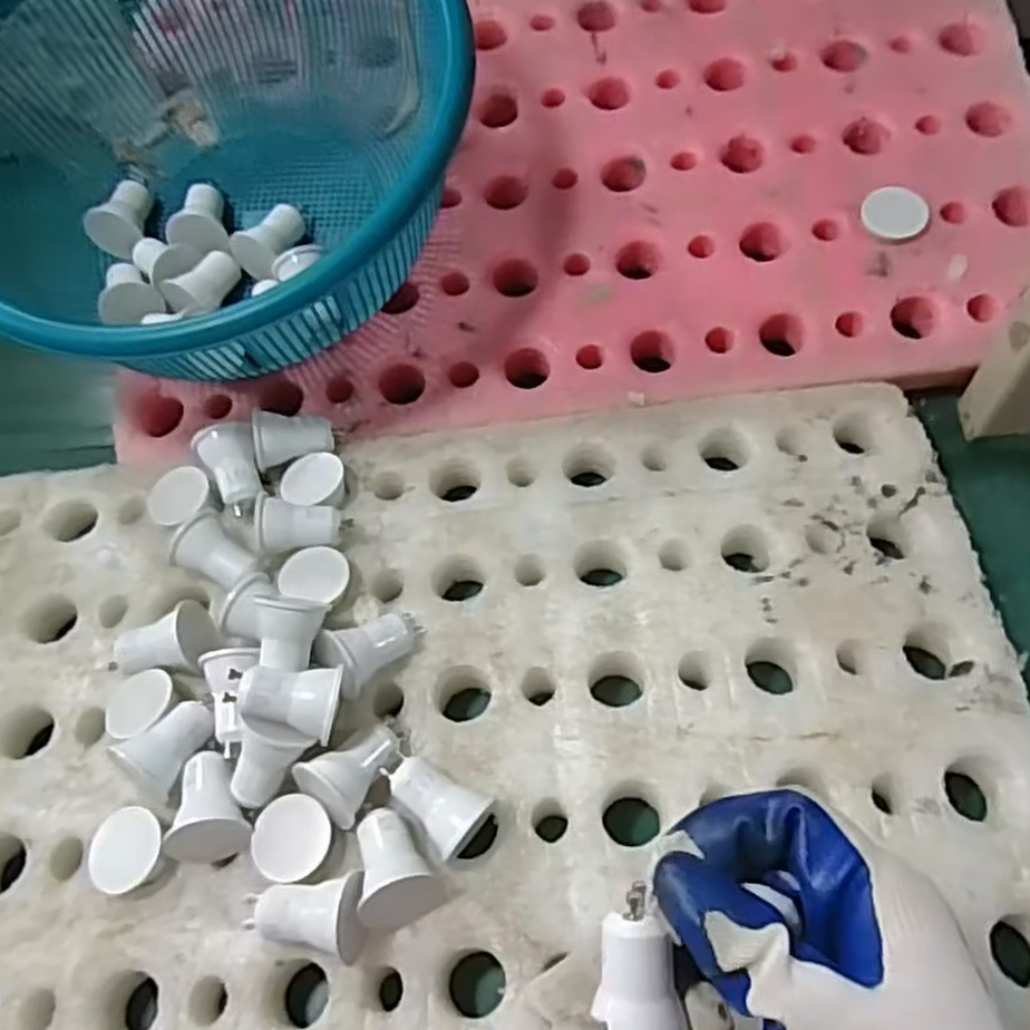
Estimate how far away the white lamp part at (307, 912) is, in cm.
33.5
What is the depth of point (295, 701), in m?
0.34
